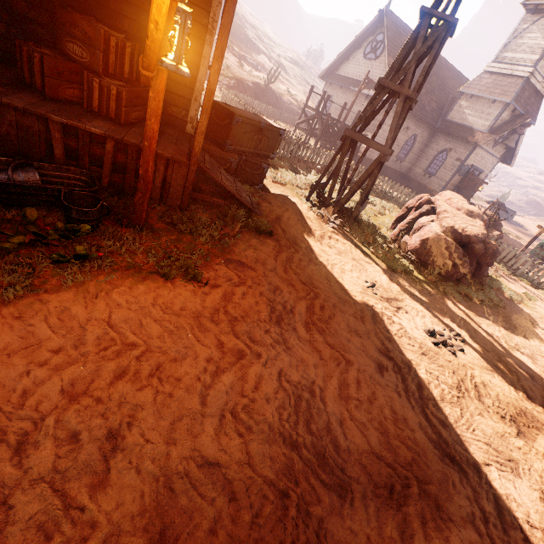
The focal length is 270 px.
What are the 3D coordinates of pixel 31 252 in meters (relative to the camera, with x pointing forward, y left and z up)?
(3.21, 2.83, 0.24)

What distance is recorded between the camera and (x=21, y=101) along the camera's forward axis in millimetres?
3945

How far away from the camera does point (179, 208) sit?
534cm

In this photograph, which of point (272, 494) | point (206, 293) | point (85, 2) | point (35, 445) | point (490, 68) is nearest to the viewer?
point (35, 445)

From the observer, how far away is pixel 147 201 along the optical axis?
13.4ft

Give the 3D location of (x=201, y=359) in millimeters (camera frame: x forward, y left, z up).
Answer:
(2949, 760, -954)

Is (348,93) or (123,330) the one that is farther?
(348,93)

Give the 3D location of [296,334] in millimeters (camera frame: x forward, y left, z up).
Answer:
(3859, -344, -886)

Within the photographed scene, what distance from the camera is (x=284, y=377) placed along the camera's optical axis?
3.19m

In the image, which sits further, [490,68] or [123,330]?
[490,68]

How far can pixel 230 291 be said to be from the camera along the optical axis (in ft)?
13.3

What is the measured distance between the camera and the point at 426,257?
810 cm

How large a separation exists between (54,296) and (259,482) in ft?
8.94

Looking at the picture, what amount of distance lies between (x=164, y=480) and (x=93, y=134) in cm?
505

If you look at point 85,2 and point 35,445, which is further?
point 85,2

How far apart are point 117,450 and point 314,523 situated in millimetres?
1671

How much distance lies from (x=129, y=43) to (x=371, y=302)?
6.23 metres

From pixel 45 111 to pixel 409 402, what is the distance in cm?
664

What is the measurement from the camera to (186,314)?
3.38m

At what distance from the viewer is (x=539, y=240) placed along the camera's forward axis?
37.6 m

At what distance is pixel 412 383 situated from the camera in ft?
13.0

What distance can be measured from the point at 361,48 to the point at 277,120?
9.32 meters

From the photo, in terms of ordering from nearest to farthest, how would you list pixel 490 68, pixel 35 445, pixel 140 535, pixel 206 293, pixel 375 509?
1. pixel 140 535
2. pixel 35 445
3. pixel 375 509
4. pixel 206 293
5. pixel 490 68
